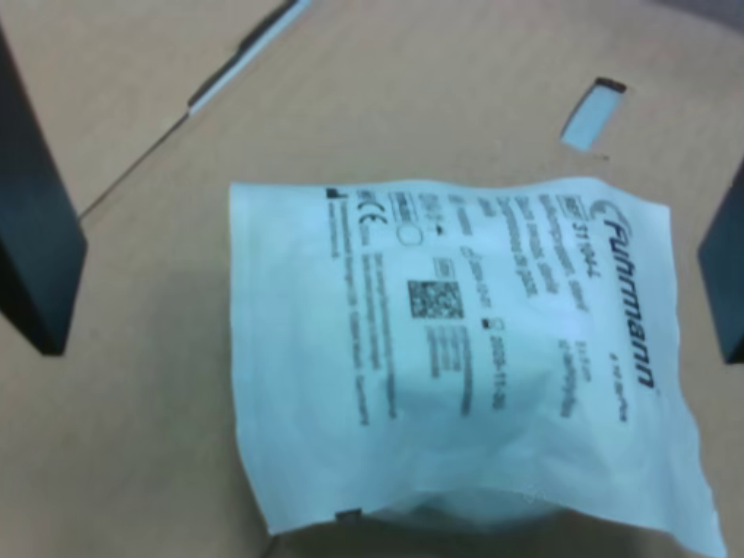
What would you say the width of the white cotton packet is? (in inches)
3.0 inches.
